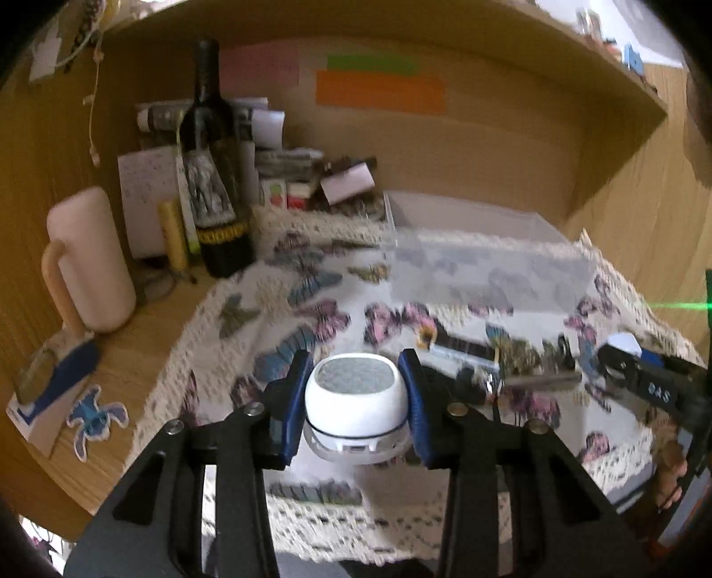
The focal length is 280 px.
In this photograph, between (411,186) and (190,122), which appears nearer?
(190,122)

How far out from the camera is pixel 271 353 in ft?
0.69

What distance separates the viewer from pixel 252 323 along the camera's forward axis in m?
0.24

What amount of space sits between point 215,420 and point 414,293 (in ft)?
0.70

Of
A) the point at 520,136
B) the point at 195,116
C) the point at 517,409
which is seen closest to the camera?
the point at 517,409

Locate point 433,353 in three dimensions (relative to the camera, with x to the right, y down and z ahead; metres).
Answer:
(0.066, 0.055, 0.224)

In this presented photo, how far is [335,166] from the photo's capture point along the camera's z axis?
36.1cm

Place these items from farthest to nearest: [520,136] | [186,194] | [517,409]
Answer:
[520,136] → [186,194] → [517,409]

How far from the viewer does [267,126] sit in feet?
0.92

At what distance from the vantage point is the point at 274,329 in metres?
0.23

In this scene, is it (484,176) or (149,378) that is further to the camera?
(484,176)

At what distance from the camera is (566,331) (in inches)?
9.86

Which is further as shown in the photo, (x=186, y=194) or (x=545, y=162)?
(x=545, y=162)

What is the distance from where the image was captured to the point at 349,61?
1.044 feet

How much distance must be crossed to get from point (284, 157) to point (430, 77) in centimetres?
27.0

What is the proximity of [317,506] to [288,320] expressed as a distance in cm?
16.6

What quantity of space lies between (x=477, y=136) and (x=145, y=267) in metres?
0.58

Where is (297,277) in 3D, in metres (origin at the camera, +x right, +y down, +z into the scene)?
(-0.064, -0.013, 0.300)

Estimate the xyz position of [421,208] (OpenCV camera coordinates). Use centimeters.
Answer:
(9.3, -11.4, 37.3)

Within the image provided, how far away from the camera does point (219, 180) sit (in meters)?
0.25

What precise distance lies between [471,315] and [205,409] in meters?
0.26

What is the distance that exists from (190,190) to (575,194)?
2.174 feet

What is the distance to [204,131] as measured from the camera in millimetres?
219
